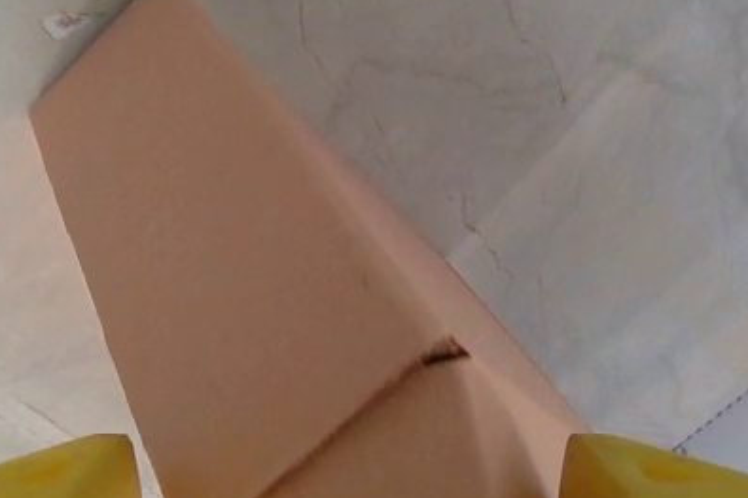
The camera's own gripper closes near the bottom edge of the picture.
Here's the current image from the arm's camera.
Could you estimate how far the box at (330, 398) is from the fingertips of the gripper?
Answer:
1.3 centimeters
